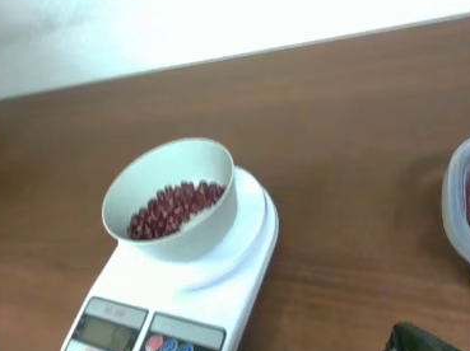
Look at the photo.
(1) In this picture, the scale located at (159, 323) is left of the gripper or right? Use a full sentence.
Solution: Compared with the jaws, the scale located at (159, 323) is off to the left.
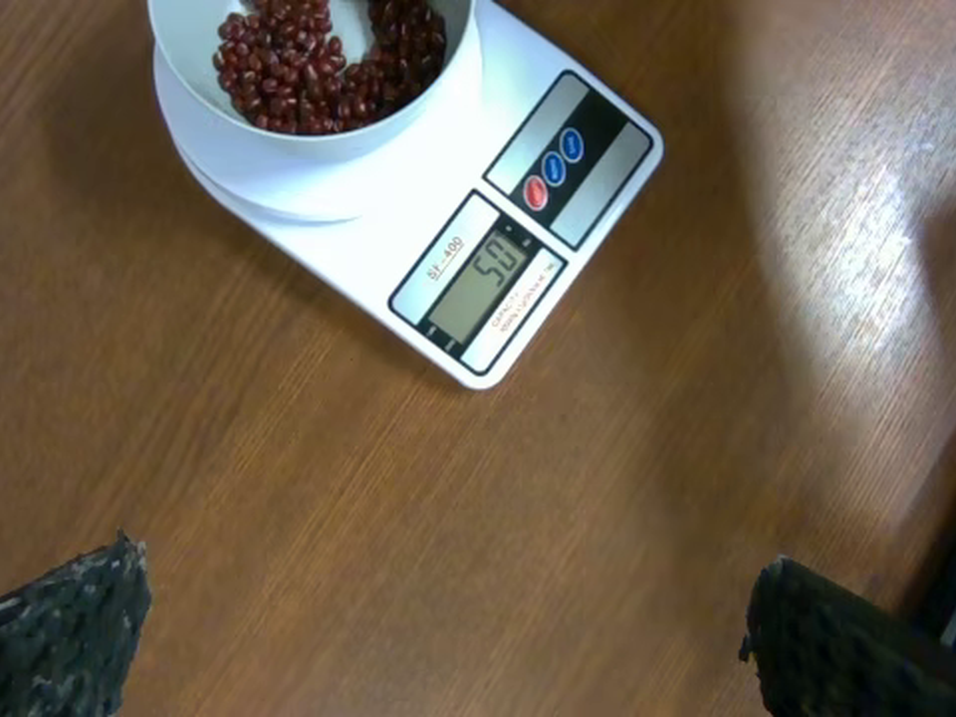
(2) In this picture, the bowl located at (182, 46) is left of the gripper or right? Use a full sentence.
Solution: Compared with the jaws, the bowl located at (182, 46) is off to the left.
